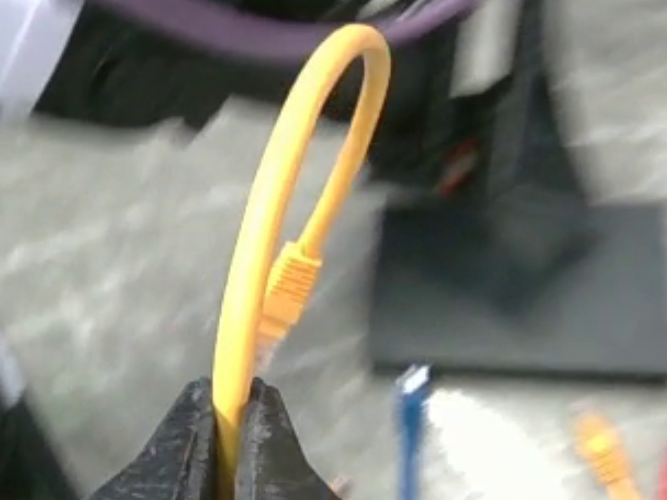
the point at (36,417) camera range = 515 mm
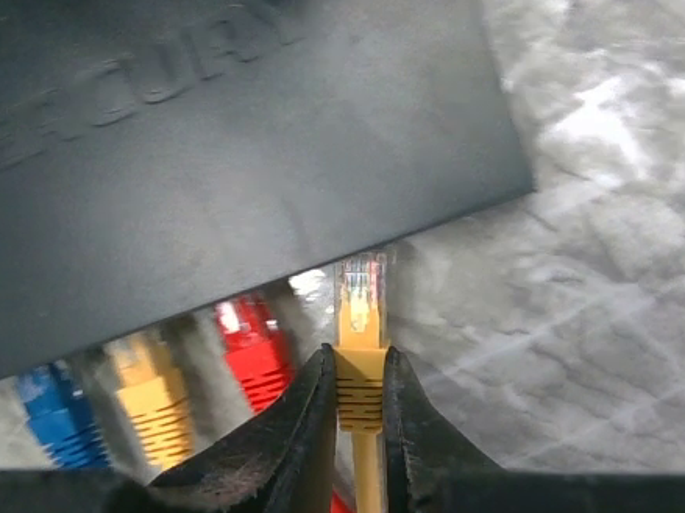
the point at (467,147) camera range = 132 mm
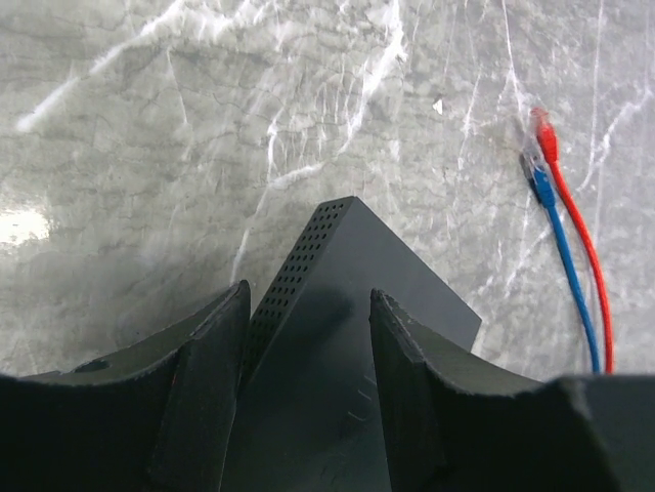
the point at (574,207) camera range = 311 mm
